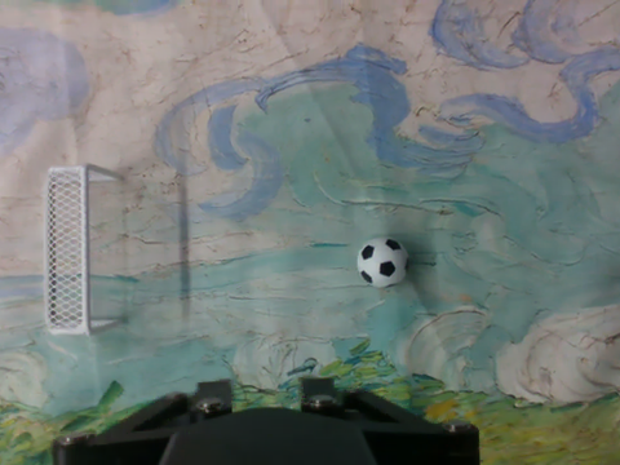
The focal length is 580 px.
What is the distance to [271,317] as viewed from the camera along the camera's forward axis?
0.427m

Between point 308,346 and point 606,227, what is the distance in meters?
0.223

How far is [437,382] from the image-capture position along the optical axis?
0.420 m

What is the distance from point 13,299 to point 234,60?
24.7 cm

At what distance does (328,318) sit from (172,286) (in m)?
0.119

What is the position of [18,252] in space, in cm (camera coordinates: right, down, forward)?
(-22.3, 1.5, 43.7)

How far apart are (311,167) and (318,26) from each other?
0.104 m

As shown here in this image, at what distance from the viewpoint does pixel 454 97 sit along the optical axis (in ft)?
1.397

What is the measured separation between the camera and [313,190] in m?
0.429

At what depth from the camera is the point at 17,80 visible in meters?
0.441

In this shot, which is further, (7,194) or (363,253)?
(7,194)

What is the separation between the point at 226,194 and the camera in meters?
0.432

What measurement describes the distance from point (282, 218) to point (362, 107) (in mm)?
100

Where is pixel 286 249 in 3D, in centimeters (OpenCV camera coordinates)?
(-1.8, 1.3, 42.8)

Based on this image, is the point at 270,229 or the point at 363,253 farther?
the point at 270,229

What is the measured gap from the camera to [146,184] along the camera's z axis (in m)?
0.435

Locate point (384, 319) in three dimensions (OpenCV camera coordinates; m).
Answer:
(0.053, 0.063, 0.423)

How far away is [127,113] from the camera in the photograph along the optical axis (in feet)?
1.433

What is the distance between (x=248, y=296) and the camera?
42.8 centimetres

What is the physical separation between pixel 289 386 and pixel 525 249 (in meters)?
0.193
